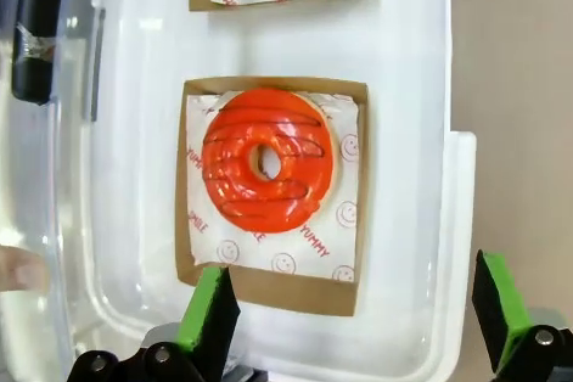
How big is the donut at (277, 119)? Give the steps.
Physical span ~ 9.0 cm
Opposite edges: (268, 89), (268, 232)
Apparent span = 232 - 89 = 143 px
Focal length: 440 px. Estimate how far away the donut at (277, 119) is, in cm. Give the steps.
Distance = focal length * physical span / apparent span = 440 * 9.0 / 143 = 27.7 cm
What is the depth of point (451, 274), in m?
0.24
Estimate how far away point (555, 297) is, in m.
0.25
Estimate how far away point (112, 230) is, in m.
0.35
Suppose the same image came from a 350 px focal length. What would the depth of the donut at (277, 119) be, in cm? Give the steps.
Distance = focal length * physical span / apparent span = 350 * 9.0 / 143 = 22.0 cm
